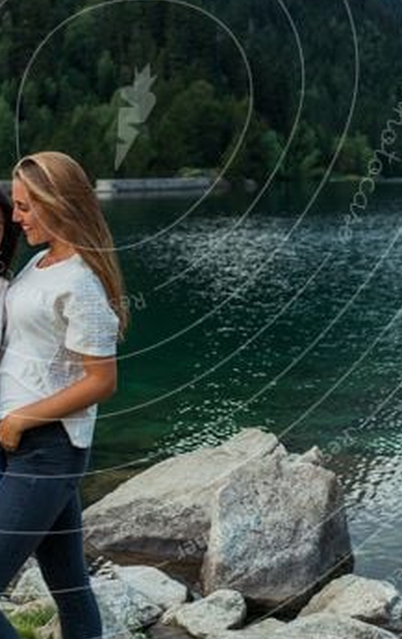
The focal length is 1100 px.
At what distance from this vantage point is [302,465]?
12.0m

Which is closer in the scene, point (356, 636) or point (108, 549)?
point (356, 636)

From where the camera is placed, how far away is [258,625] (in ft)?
31.7

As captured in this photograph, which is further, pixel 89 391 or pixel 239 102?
pixel 239 102

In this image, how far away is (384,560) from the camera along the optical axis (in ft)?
41.6

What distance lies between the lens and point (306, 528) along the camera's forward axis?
11.7 m

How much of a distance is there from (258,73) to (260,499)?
150ft

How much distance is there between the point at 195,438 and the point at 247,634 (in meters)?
9.69

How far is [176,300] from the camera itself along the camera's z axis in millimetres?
33032

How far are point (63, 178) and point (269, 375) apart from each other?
19.7 meters

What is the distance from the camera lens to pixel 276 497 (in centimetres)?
1180

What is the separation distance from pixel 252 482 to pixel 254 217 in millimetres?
47721

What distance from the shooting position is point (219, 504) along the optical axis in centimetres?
1166

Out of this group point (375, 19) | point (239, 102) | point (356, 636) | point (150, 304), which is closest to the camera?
point (356, 636)

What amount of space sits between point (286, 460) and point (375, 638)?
354cm

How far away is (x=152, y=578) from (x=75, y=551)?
19.7 feet

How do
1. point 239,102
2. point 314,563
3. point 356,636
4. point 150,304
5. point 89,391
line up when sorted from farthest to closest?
point 239,102
point 150,304
point 314,563
point 356,636
point 89,391

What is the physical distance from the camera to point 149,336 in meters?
28.7

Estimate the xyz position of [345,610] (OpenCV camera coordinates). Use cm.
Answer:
(125, 250, 1019)

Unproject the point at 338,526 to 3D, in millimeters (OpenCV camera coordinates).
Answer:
(1431, 2151, 12184)

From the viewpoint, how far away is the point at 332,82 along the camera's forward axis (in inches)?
2200

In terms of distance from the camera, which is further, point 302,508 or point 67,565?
point 302,508

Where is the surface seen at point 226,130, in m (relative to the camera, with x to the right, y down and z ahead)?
(1.08, -7.74, 44.86)
